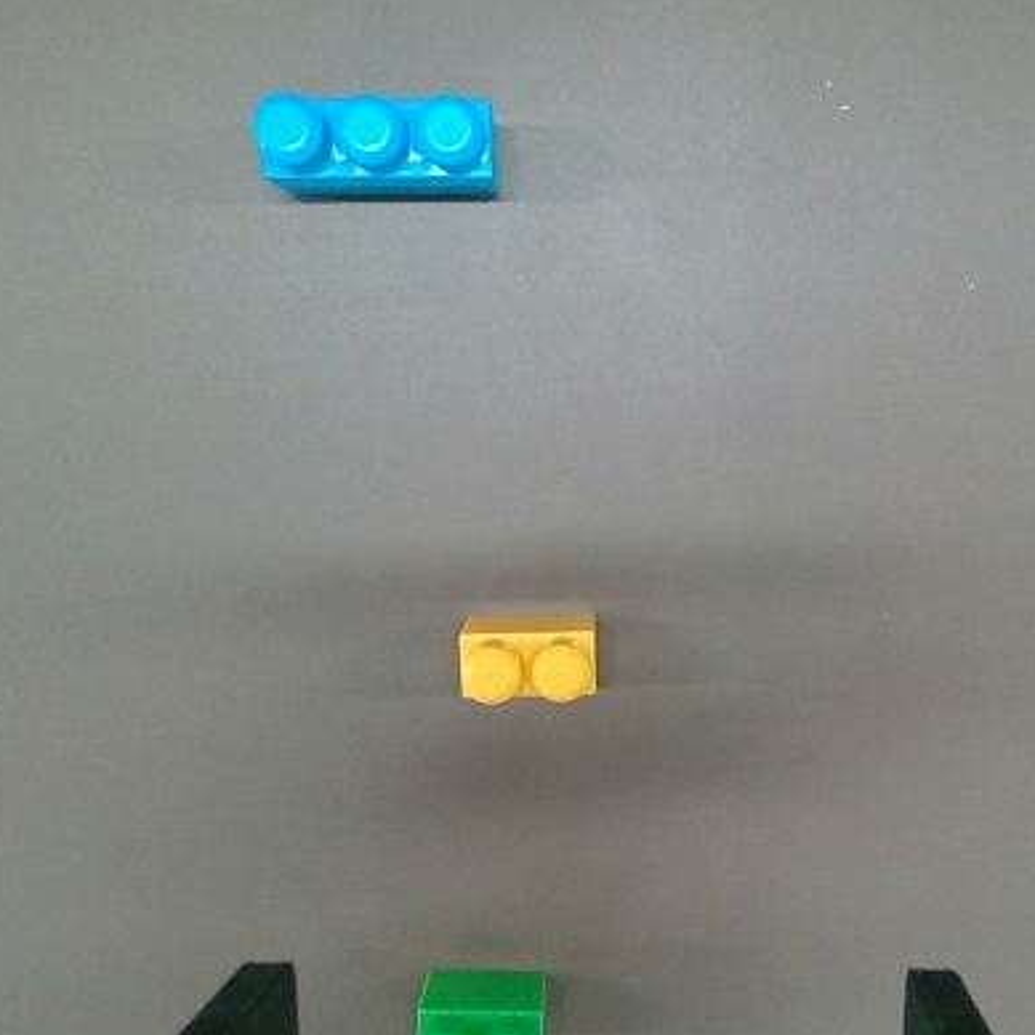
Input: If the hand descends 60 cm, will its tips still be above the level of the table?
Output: No.
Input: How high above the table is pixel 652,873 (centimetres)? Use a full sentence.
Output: Relative to the table, the height of pixel 652,873 is 0.0 cm.
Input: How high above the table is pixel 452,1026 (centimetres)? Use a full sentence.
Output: Pixel 452,1026 is 4.3 cm above the table.
